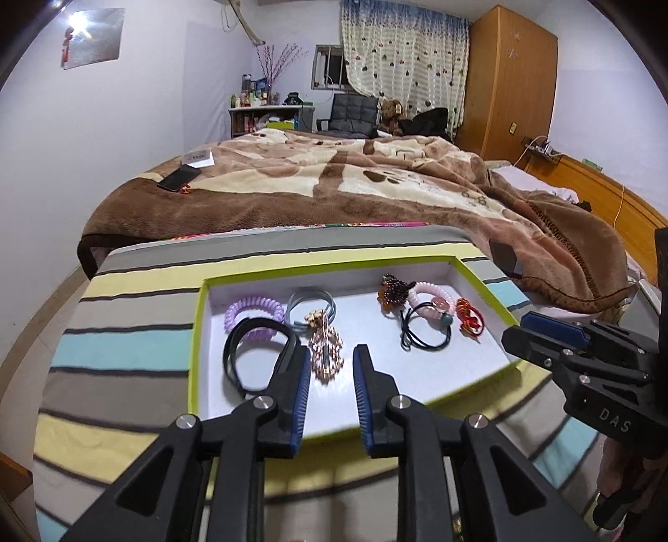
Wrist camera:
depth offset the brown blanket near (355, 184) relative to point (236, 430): 0.671m
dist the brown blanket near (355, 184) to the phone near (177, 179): 0.549m
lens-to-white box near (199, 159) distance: 0.739m
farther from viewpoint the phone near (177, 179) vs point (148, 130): Point (148, 130)
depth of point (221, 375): 0.177m
